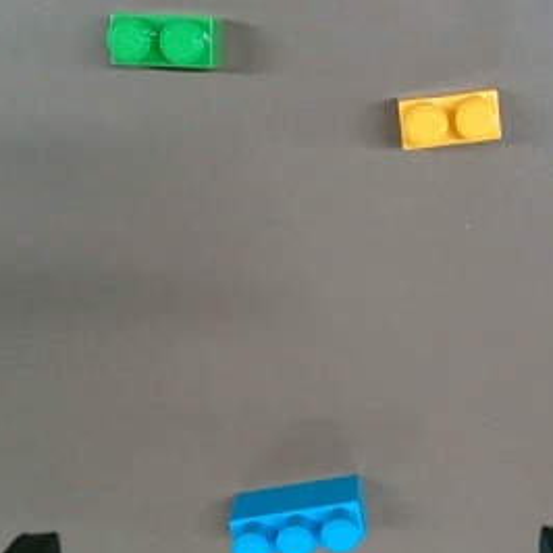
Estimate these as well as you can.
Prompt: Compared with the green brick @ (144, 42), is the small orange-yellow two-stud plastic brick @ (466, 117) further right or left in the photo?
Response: right

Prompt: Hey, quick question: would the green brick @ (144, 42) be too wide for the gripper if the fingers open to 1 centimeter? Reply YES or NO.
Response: YES

